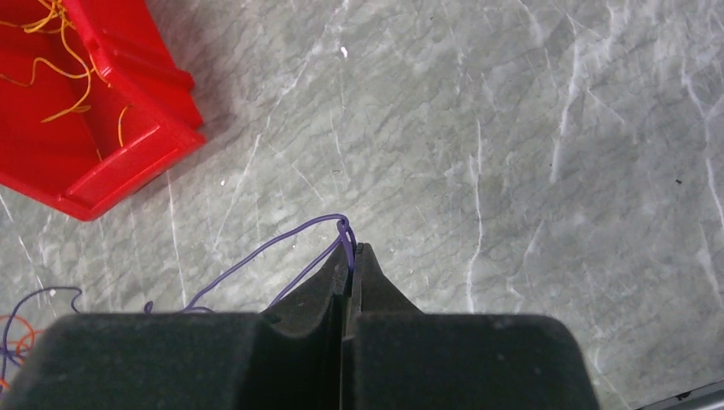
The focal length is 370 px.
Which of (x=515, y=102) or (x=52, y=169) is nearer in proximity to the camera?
(x=515, y=102)

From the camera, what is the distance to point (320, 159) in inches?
10.06

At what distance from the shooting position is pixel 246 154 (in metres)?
0.27

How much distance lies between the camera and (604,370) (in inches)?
8.53

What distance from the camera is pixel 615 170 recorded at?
21.0 centimetres

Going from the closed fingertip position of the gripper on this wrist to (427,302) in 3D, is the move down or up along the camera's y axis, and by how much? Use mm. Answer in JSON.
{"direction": "down", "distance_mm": 46}

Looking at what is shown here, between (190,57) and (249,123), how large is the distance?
7.2 centimetres

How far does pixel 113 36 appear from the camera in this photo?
0.693ft

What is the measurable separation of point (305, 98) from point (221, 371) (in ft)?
0.80

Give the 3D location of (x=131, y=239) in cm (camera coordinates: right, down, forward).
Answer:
(-19.4, 3.0, 30.1)

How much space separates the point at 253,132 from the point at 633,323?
0.888 feet

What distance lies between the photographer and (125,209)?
0.986 feet

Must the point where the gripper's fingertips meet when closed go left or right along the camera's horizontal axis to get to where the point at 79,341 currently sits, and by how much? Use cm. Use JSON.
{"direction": "left", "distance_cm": 1.9}

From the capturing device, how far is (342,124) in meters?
0.25

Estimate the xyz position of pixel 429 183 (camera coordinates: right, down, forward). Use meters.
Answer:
(0.039, -0.013, 0.237)

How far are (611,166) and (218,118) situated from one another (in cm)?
26.2

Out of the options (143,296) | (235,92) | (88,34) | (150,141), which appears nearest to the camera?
(88,34)

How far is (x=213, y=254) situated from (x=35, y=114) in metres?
0.16

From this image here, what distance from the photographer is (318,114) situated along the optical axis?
0.835 feet

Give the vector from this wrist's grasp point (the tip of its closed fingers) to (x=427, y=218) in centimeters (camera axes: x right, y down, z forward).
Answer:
(4.3, -0.9, 9.0)

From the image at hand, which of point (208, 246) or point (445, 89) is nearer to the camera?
point (445, 89)

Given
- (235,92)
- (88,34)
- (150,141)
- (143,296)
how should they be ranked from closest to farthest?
(88,34) < (150,141) < (235,92) < (143,296)

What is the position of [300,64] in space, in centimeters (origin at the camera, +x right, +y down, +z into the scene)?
(-4.7, -9.6, 25.6)

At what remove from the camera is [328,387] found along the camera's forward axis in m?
0.06

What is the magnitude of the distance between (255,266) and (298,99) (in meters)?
0.12

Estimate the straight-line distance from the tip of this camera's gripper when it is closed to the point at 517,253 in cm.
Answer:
12.4

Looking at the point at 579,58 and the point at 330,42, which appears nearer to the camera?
the point at 579,58
